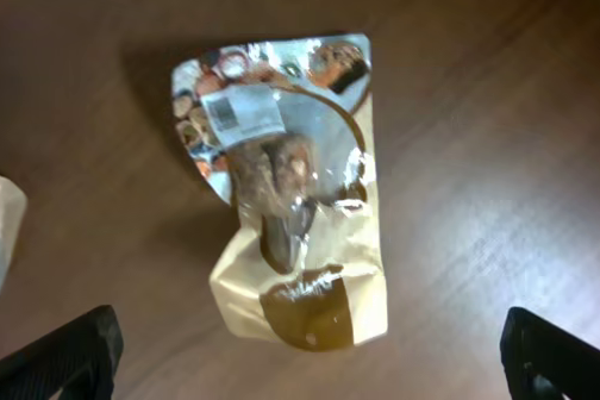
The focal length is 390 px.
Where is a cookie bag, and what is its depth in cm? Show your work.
Position in the image: (272, 97)
Edges: (269, 42), (289, 344)
Apparent size = sqrt((289 - 269)^2 + (344 - 42)^2) = 303 px
Real size ≈ 21.0 cm
Distance from the camera = focal length * real size / apparent size = 390 * 21.0 / 303 = 27.0 cm
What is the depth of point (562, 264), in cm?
34.2
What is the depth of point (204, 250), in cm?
30.2
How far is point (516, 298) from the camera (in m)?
0.341
